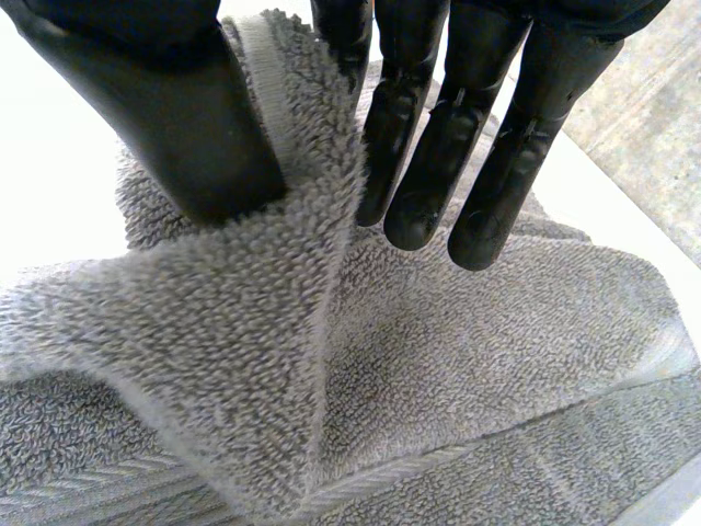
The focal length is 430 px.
real distance the surface at 642,91 to the surface at 698,124 - 8 centimetres.
depth difference (the surface at 699,391 farther than the surface at 592,488) - 7 centimetres.
dist the surface at 699,391 to the surface at 592,488 - 13 centimetres.
the surface at 688,366 depth (from camera) - 28 centimetres.
the surface at 601,100 z distance from camera - 61 centimetres.
range to the surface at 642,91 - 57 centimetres.
the surface at 698,124 depth (from camera) - 53 centimetres.
